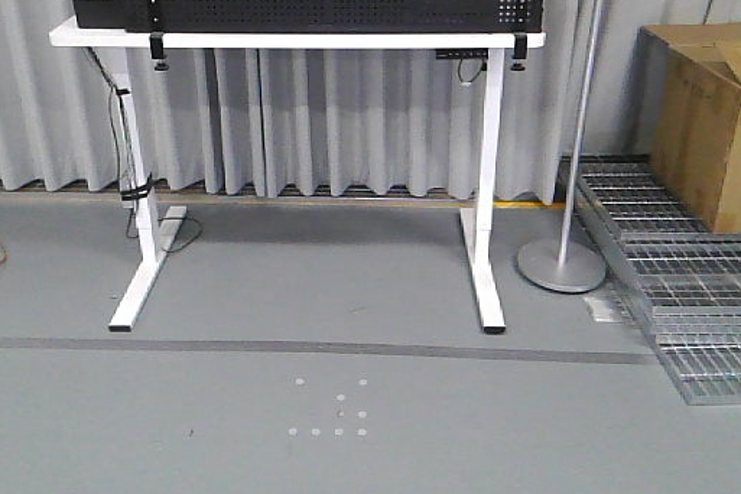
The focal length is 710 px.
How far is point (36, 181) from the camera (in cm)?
280.2
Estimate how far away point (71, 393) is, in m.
1.848
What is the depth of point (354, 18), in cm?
163.2
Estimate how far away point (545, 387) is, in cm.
182.5
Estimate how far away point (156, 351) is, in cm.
194.1
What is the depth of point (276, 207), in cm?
265.6
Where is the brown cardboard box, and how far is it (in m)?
(735, 114), 1.934 m
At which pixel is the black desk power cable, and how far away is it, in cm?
(137, 185), 215.0 cm
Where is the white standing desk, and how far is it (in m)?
(150, 226), 2.229 m
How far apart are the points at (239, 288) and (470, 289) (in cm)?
70.9
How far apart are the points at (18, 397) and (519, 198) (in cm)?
174.9
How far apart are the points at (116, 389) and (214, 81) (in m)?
1.086
